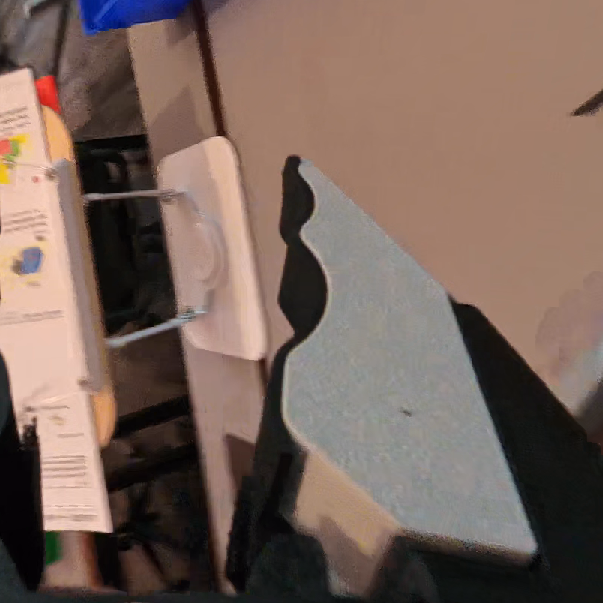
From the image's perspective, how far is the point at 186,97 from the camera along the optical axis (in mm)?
619

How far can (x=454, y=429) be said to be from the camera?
0.081 meters

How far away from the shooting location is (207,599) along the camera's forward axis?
0.055 metres

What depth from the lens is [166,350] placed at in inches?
104.11

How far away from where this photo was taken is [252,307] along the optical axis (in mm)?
602

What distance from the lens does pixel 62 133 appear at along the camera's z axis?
1.644ft

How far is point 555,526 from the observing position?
7.4cm

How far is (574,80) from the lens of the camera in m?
0.338

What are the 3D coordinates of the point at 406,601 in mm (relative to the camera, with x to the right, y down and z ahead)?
(9, 29, 69)

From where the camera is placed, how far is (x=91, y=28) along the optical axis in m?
0.547
